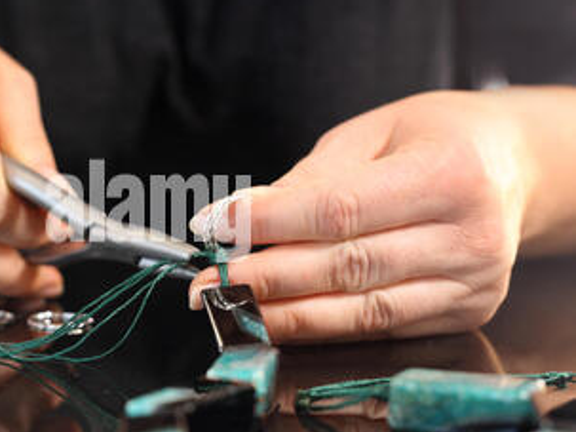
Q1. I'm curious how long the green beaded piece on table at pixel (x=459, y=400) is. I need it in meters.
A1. I'd say 0.036 metres.

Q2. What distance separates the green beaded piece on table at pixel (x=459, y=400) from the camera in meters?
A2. It's 0.317 metres away.

